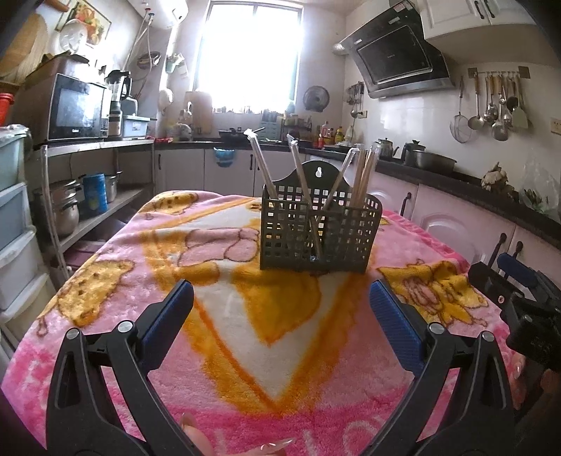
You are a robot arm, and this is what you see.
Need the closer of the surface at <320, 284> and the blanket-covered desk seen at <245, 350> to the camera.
Of the surface at <320, 284> and the blanket-covered desk seen at <245, 350>, the one in front from the camera's view is the blanket-covered desk seen at <245, 350>.

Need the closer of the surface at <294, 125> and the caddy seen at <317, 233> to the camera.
Of the surface at <294, 125> and the caddy seen at <317, 233>, the one in front from the camera's view is the caddy seen at <317, 233>.

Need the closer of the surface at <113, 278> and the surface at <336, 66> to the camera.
Of the surface at <113, 278> and the surface at <336, 66>, the one in front from the camera's view is the surface at <113, 278>.

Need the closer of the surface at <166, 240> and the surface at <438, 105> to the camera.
Of the surface at <166, 240> and the surface at <438, 105>, the one in front from the camera's view is the surface at <166, 240>.

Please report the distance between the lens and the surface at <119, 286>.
From the look of it, the surface at <119, 286> is 8.9 inches from the camera.

